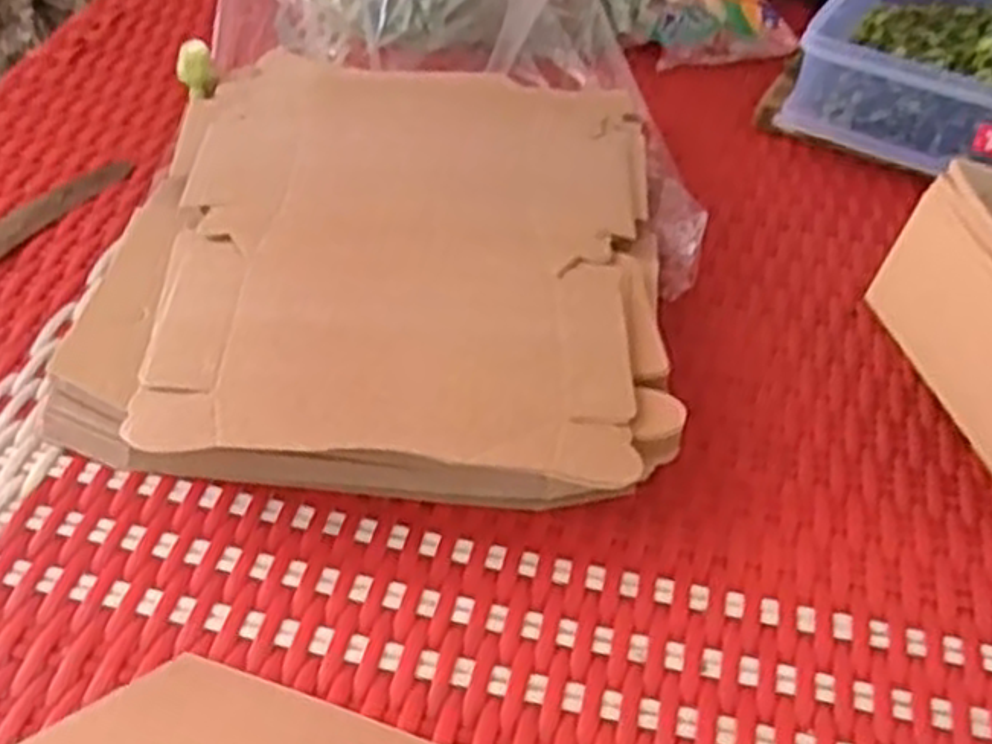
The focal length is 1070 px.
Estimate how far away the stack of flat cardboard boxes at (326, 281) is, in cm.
52.5
